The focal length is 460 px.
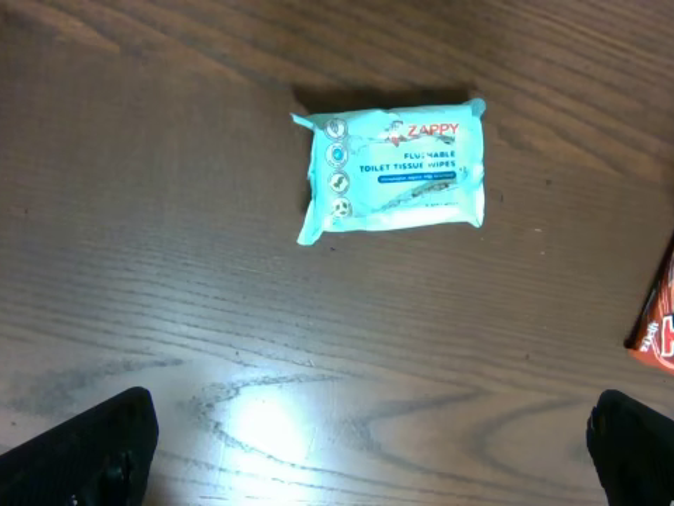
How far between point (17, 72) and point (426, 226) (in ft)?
0.848

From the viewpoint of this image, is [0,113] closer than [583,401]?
Yes

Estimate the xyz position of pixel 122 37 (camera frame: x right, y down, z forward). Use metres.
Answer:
(-0.122, -0.124, 0.269)

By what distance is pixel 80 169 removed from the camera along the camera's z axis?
278 mm

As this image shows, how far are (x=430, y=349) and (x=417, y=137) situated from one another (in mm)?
154

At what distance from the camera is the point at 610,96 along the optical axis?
317 millimetres

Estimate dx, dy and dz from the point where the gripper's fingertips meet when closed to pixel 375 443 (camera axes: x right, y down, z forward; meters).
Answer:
(0.023, 0.108, 0.243)

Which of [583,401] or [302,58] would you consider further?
[583,401]

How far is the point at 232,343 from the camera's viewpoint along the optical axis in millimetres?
309

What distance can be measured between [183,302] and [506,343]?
0.234 meters

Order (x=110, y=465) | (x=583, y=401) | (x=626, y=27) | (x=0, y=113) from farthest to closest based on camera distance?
(x=583, y=401) → (x=626, y=27) → (x=0, y=113) → (x=110, y=465)

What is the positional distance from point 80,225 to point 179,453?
163 mm

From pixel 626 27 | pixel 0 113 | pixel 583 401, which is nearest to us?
pixel 0 113

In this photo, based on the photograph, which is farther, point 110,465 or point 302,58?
point 302,58

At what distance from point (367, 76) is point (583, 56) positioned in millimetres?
158

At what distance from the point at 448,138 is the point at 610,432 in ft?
0.714

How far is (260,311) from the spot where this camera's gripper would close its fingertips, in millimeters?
221

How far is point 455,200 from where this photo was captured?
0.284 metres

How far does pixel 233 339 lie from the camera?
1.014 ft

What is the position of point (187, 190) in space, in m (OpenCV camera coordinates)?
(-0.092, -0.039, 0.288)

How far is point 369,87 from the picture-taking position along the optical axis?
11.53 inches

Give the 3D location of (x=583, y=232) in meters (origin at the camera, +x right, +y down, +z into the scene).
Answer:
(0.187, -0.015, 0.333)

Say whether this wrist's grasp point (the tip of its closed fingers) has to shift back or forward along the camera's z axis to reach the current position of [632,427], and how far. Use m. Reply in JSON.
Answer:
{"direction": "back", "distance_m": 0.018}

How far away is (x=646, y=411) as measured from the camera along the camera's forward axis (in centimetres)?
7.6

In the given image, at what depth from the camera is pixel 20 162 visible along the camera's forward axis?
273 mm

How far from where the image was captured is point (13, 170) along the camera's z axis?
274 mm

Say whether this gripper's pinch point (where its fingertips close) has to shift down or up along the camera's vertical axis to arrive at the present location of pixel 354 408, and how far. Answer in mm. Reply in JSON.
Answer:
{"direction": "down", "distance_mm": 79}
